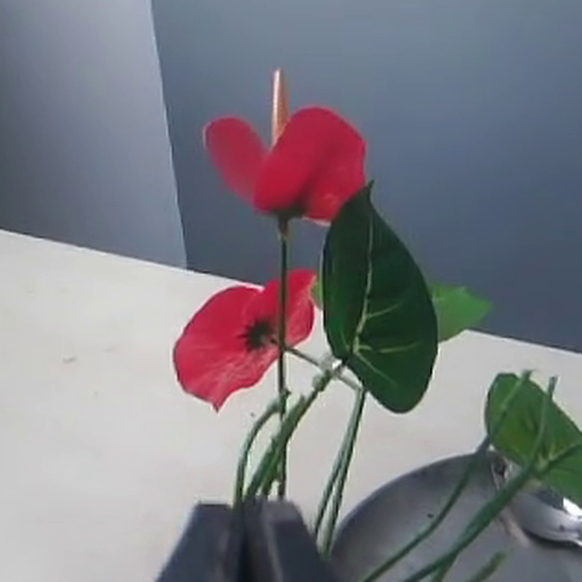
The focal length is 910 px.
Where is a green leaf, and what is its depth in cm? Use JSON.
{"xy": [377, 307], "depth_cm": 32.5}
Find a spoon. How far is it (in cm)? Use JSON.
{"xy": [555, 520], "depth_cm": 48.4}
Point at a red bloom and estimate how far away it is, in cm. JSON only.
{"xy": [226, 348], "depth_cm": 38.4}
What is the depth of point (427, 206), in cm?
99.6
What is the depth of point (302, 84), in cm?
101.3
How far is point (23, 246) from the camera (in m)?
1.014
